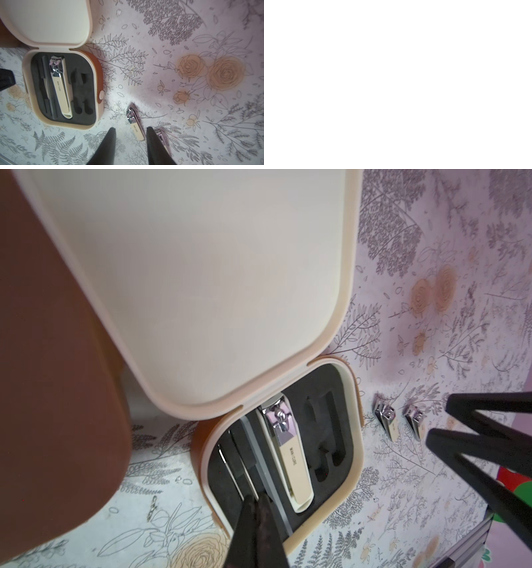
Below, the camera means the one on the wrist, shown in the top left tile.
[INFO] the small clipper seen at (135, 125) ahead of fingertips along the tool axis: 3.0 centimetres.
